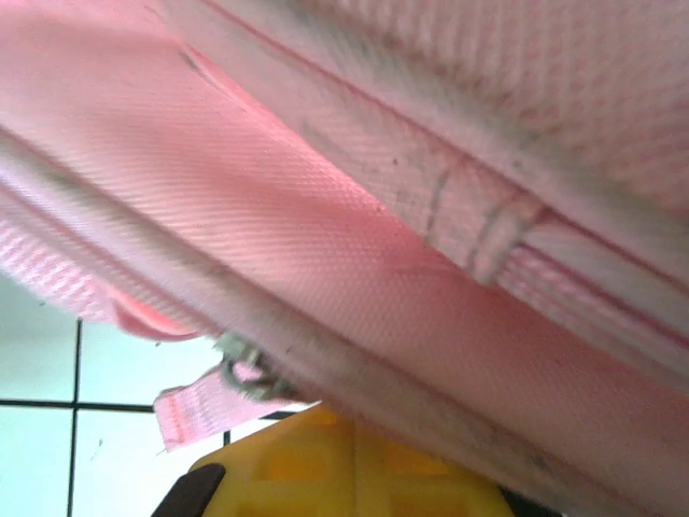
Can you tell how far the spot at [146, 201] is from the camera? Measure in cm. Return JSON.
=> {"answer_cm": 7.7}
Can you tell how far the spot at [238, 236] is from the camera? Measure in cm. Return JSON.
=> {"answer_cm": 7.5}
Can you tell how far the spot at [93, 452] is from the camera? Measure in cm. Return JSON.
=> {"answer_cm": 21.8}
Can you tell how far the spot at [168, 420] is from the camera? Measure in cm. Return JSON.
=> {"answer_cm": 20.2}
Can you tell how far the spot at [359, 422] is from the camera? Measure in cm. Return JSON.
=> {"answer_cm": 7.2}
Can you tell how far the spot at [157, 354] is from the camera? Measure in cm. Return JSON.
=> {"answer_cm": 20.9}
